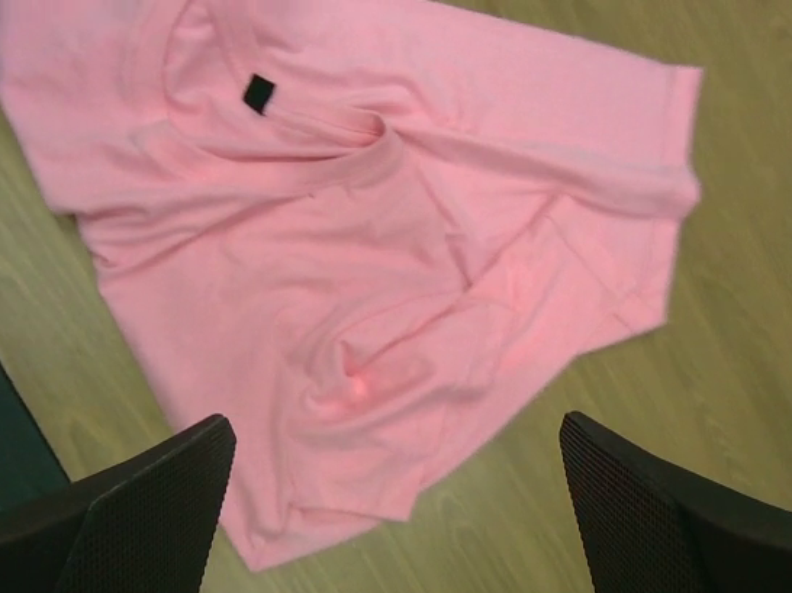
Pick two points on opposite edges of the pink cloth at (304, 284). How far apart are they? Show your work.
True size ~ 39.1 cm
Edges: (99, 284), (669, 284)
Size in pixels = 669 - 99 = 570 px
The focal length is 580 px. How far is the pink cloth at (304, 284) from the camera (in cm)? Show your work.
Depth = focal length * true size / size in pixels = 580 * 39.1 / 570 = 39.8 cm
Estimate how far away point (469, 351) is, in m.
0.392
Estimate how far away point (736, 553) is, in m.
0.069
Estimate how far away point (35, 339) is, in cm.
33.0
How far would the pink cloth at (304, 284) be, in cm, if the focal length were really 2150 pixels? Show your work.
Depth = focal length * true size / size in pixels = 2150 * 39.1 / 570 = 147.5 cm
